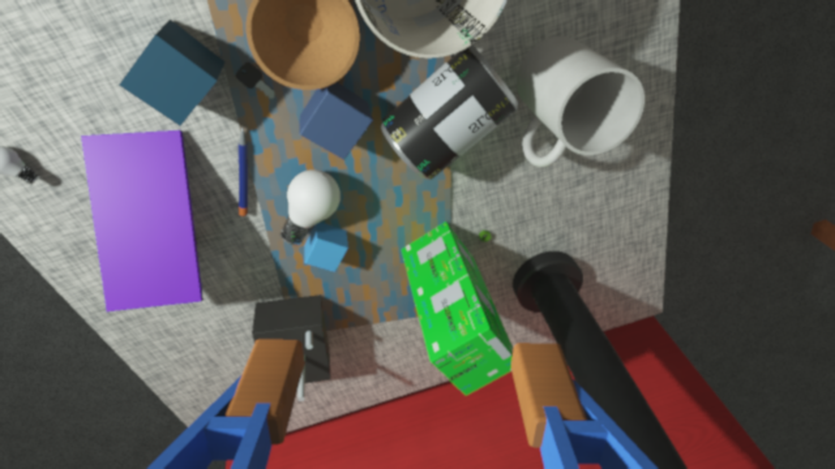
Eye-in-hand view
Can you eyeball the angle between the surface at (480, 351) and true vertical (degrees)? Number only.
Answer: 90
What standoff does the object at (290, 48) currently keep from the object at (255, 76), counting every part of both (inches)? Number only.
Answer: 1.1
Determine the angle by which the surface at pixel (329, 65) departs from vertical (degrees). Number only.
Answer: 28
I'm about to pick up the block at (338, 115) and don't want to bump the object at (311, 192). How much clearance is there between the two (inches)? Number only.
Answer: 1.2
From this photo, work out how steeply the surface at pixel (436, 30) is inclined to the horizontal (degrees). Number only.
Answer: 90
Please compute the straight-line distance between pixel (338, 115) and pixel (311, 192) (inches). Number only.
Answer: 3.2
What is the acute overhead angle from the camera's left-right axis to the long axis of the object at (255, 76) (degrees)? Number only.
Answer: 49
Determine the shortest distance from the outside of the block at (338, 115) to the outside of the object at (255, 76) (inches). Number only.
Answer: 1.1
